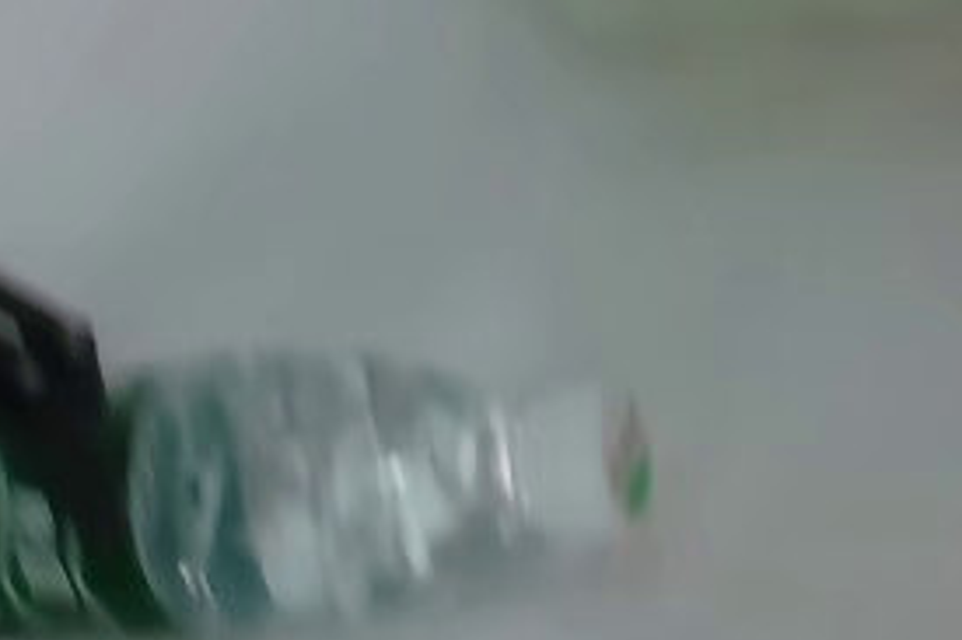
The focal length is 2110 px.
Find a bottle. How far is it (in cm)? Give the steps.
Position in the image: (299, 484)
Edge pixels: (228, 356), (261, 627)
Apparent size = sqrt((261 - 228)^2 + (627 - 356)^2) = 273 px
Actual size: about 6.0 cm
Distance = focal length * actual size / apparent size = 2110 * 6.0 / 273 = 46.4 cm
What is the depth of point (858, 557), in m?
0.420
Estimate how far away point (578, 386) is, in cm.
47.6
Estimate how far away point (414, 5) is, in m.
0.596
